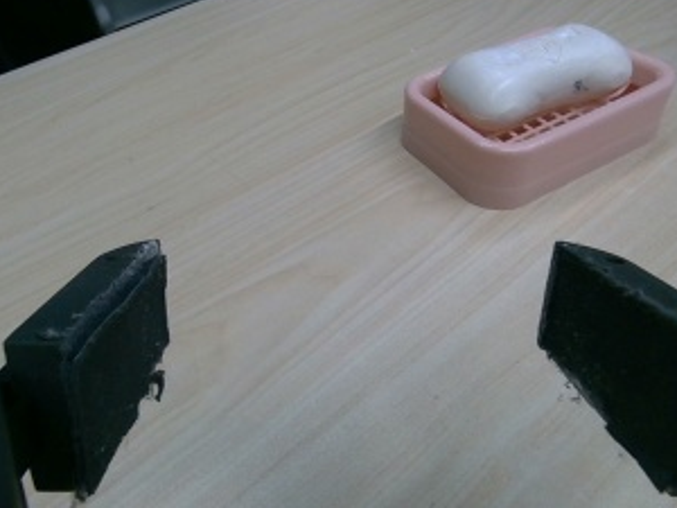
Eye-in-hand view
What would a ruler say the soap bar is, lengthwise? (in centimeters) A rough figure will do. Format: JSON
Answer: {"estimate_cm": 9}
